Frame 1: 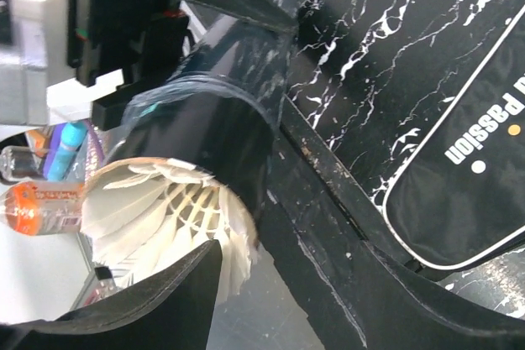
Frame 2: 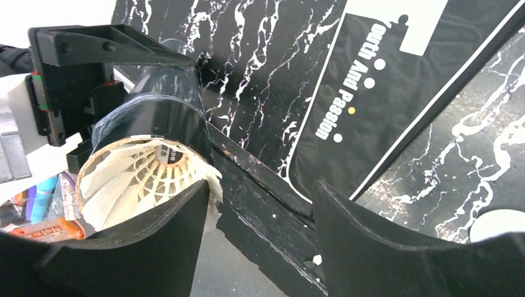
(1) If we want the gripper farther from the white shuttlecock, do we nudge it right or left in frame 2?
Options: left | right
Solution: right
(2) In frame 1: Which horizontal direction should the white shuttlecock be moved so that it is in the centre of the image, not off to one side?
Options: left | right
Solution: right
